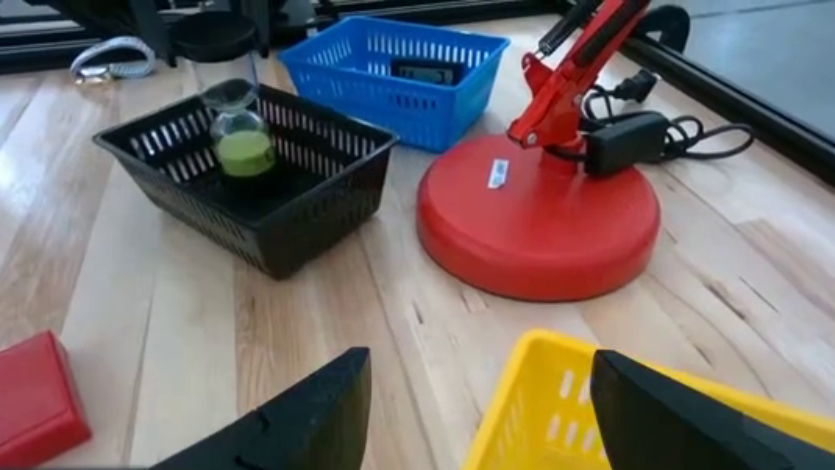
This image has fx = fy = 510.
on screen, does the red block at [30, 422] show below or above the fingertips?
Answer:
Below.
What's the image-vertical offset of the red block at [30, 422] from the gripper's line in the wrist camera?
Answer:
Down: 7.0 cm.
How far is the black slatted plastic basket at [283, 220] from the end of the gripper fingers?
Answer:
17.2 cm.
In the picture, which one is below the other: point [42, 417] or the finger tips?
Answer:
Point [42, 417].
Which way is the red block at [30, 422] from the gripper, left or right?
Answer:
Left.
